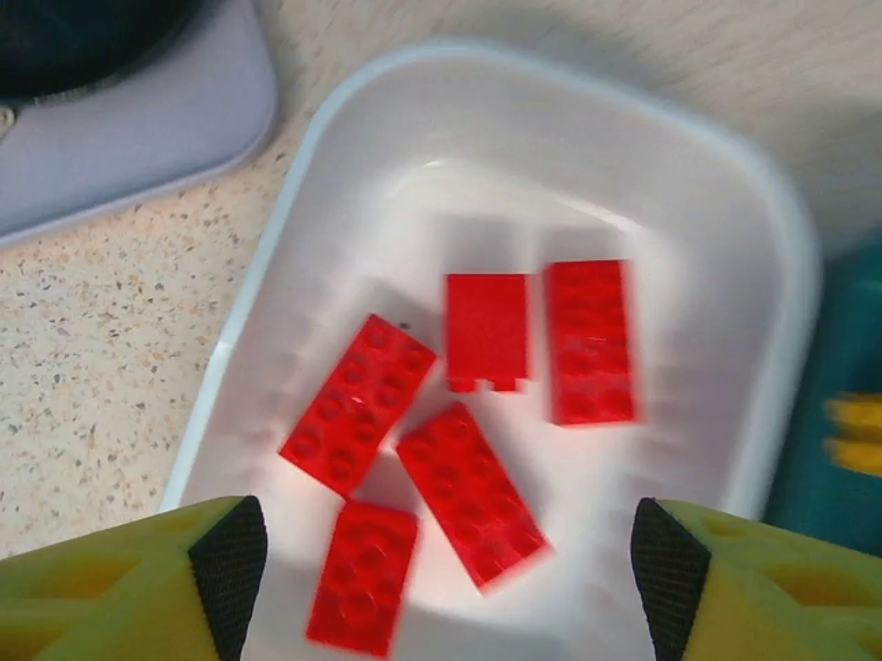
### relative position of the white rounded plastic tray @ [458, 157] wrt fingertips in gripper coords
0.3 centimetres to the right; 3.6 centimetres up; 15.8 centimetres forward.

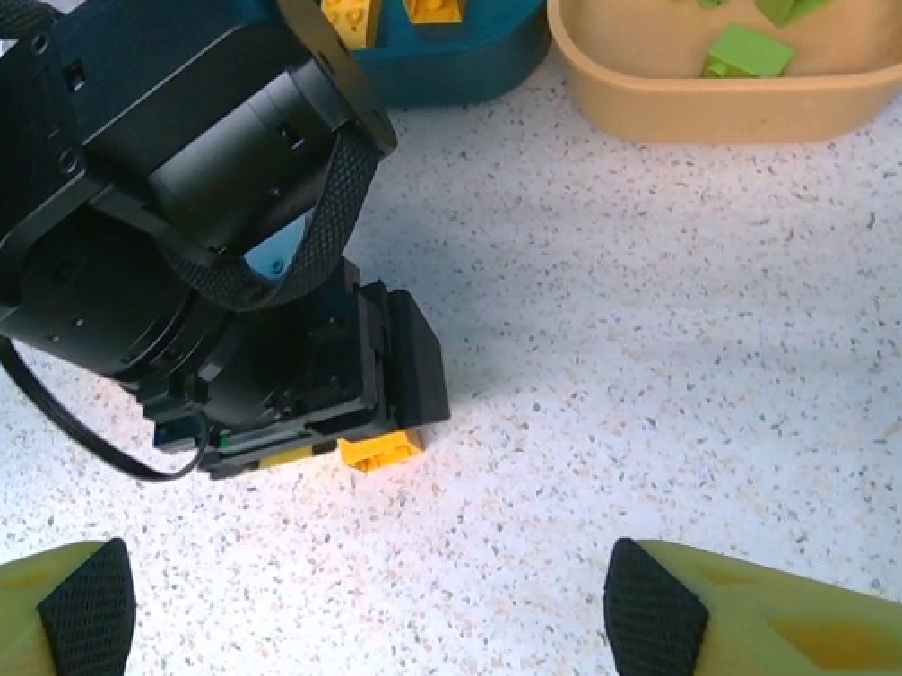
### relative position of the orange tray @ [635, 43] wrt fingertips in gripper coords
14.3 centimetres to the right; 3.8 centimetres up; 32.4 centimetres forward.

